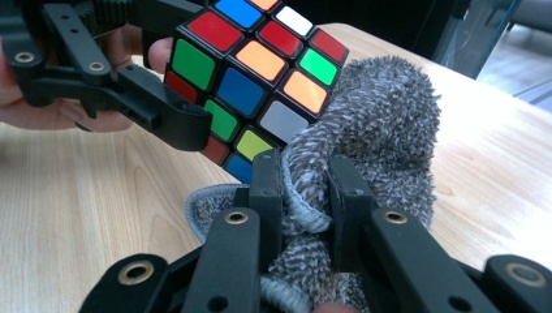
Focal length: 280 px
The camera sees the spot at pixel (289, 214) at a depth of 8cm.
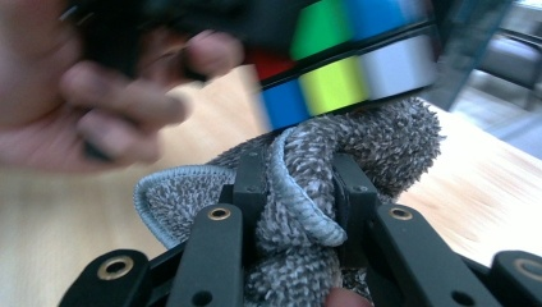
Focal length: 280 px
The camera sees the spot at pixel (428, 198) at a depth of 28cm.
